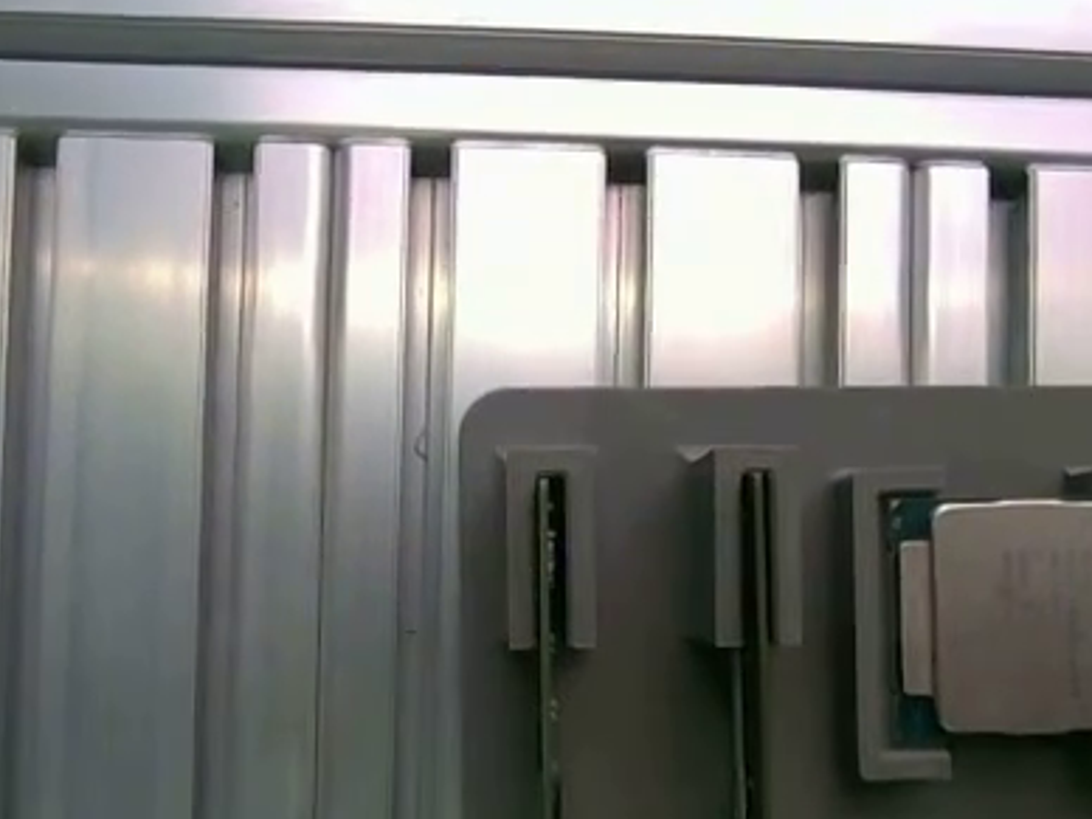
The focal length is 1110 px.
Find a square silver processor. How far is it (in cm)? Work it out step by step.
Pixel: (1025, 606)
Opposite edges: (1024, 502), (1024, 733)
Apparent size = 733 - 502 = 231 px
Physical size ≈ 4.2 cm
Depth = focal length · physical size / apparent size = 1110 · 4.2 / 231 = 20.2 cm
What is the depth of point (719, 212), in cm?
22.6
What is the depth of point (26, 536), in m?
0.22
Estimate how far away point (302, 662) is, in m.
0.22
